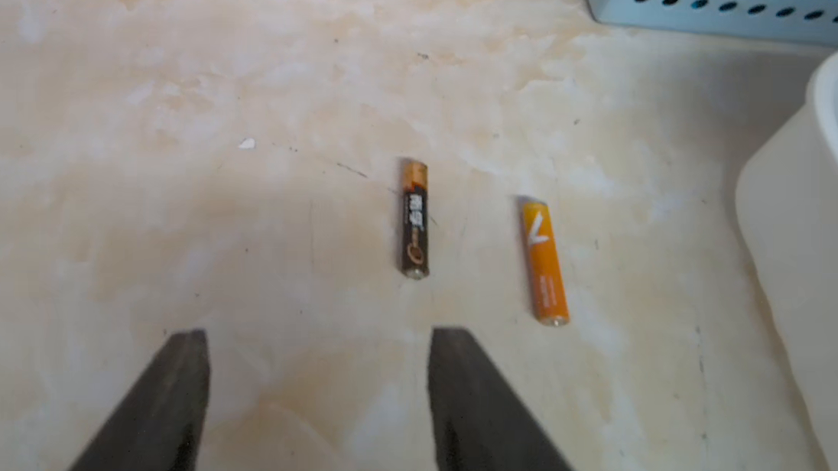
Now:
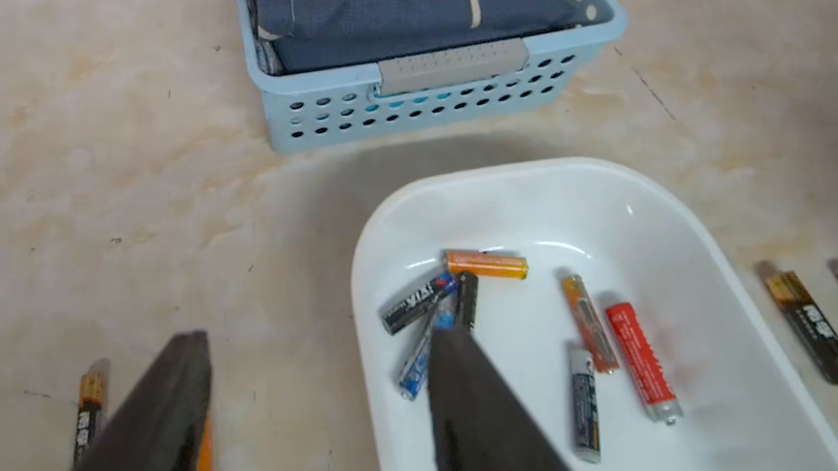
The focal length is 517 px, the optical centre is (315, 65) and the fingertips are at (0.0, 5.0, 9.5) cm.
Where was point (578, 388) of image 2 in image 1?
out of view
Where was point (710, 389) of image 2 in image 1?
out of view
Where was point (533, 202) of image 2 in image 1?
out of view
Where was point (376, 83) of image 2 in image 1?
out of view
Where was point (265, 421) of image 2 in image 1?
[613, 273]
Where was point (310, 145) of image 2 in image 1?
[640, 20]
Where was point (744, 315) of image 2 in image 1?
out of view
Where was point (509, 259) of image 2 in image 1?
out of view
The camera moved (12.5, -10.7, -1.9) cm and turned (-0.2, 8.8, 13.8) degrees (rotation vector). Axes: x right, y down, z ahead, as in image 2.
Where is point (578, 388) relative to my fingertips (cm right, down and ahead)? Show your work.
In image 1: out of view, so can't triangulate
Depth by eye ≈ 24.7 cm
Right of the camera ≈ 12.6 cm
Down from the camera ≈ 14.5 cm
From the fingertips = (right, down, depth) - fingertips = (12.6, 14.5, 24.7) - (0.0, 5.0, 9.5) = (12.6, 9.5, 15.2) cm
Between the fingers? no
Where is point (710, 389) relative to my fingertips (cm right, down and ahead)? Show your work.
In image 1: out of view, so can't triangulate
Depth by eye ≈ 23.0 cm
Right of the camera ≈ 17.6 cm
Down from the camera ≈ 13.6 cm
From the fingertips = (right, down, depth) - fingertips = (17.6, 13.6, 23.0) - (0.0, 5.0, 9.5) = (17.6, 8.6, 13.5) cm
Between the fingers? no
